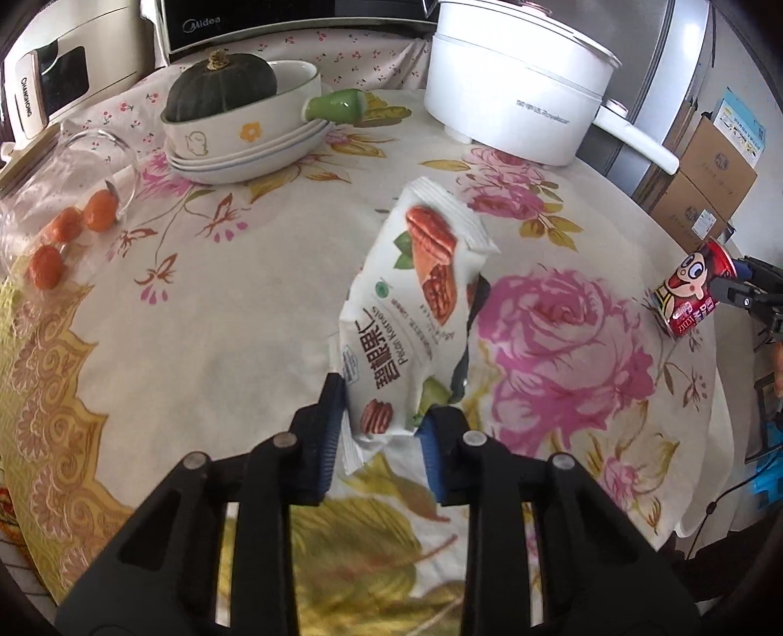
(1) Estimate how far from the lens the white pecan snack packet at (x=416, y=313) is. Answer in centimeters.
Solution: 10.5
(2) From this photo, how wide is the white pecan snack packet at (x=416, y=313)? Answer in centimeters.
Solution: 4.8
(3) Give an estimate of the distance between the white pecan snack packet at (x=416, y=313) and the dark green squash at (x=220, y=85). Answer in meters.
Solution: 0.220
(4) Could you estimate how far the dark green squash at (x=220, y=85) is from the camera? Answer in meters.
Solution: 0.156
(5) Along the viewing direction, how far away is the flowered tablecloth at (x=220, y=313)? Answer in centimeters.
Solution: 15.9
